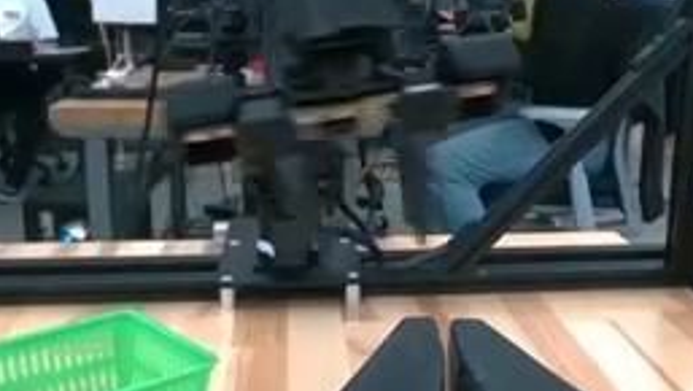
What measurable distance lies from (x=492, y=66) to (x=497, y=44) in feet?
0.042

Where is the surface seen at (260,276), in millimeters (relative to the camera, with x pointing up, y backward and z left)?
(-70, -754, 74)

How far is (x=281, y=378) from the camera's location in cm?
60.4

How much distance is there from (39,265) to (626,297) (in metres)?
0.532

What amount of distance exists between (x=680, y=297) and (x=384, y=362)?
28.73 inches

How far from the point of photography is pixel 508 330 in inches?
27.09

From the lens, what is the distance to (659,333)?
0.681 metres

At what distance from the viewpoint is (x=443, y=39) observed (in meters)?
0.462

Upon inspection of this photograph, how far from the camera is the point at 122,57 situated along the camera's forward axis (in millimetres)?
2226

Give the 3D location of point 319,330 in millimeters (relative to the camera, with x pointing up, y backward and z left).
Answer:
(-107, -692, 21)

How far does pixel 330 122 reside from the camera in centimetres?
47.1

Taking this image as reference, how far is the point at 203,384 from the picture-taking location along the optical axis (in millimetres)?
499

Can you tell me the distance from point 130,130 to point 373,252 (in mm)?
1285

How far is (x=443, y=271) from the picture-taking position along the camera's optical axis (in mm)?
770

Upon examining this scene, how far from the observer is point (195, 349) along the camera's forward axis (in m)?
0.514

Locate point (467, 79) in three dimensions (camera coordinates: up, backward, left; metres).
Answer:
(0.061, -0.461, -0.064)

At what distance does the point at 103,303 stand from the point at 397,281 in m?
0.254
